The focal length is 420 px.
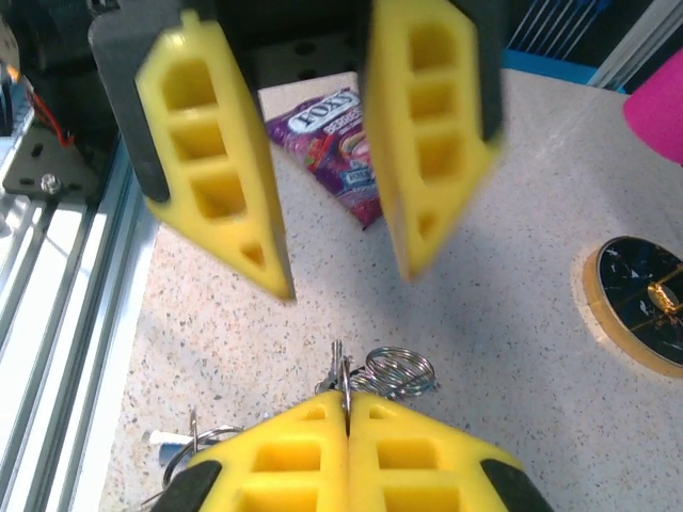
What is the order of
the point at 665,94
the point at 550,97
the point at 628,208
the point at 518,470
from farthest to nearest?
the point at 550,97 → the point at 628,208 → the point at 665,94 → the point at 518,470

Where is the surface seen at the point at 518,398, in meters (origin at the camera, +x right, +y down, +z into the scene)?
(0.148, 0.117, 0.350)

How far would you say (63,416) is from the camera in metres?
0.266

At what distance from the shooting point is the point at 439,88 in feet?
0.294

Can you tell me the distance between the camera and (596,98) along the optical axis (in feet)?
2.198

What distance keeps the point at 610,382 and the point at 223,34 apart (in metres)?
0.433

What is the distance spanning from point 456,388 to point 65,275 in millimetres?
317

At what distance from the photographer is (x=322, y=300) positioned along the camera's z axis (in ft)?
1.161

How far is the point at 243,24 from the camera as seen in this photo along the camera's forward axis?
0.110 metres

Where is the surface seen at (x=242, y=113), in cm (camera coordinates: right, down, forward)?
(-2.2, -3.2, 8.9)

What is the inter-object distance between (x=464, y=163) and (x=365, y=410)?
0.057 metres

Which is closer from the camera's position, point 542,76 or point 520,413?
point 520,413

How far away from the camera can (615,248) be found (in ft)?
1.483

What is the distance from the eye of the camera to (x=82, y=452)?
258 millimetres

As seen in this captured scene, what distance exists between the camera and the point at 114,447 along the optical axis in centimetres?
26.1

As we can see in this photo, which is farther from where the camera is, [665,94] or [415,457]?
[665,94]

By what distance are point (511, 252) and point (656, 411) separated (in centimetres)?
19.3

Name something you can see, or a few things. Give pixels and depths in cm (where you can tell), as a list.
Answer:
- keyring (397,373)
- purple sweet packet (342,139): 42.0 cm
